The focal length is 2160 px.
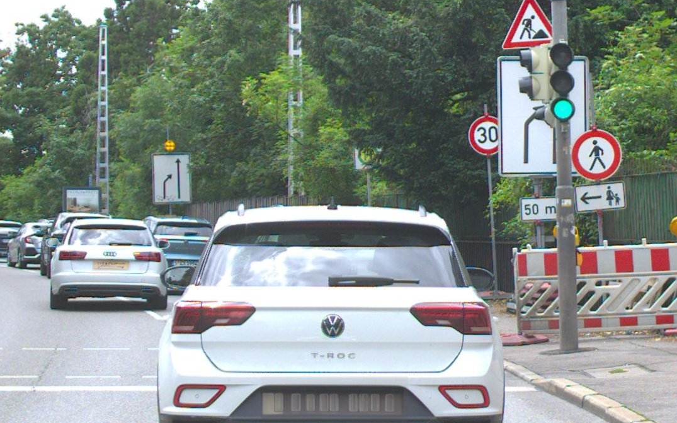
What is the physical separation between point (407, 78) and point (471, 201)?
2723 millimetres

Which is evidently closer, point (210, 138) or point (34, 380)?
point (34, 380)

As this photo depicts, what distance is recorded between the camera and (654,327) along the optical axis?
78.0 ft

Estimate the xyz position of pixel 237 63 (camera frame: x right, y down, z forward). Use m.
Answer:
(-3.29, -4.75, 70.19)

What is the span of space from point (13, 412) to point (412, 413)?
25.3 ft

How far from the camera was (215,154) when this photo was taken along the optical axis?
69.7m

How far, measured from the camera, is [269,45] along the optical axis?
67.8m

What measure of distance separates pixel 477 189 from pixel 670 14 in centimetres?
430

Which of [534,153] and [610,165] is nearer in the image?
[610,165]

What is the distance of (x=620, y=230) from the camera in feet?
95.1

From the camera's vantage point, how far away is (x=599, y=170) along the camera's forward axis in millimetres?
24998

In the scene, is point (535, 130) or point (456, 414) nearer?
point (456, 414)

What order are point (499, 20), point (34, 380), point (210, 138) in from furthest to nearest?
point (210, 138) → point (499, 20) → point (34, 380)

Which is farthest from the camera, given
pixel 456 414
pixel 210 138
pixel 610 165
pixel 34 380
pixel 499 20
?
pixel 210 138

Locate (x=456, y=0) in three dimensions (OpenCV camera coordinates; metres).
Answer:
(1.90, -3.39, 34.87)

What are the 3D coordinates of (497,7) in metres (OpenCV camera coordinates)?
(2.48, -3.18, 33.70)

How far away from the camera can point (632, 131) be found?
29941 millimetres

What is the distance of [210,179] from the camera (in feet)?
229

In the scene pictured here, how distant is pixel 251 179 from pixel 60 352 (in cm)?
4219

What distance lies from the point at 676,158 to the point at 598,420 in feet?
44.3

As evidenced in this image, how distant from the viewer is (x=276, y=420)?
1011 centimetres

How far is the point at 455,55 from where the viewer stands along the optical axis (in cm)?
3390

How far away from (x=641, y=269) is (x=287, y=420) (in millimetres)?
14102
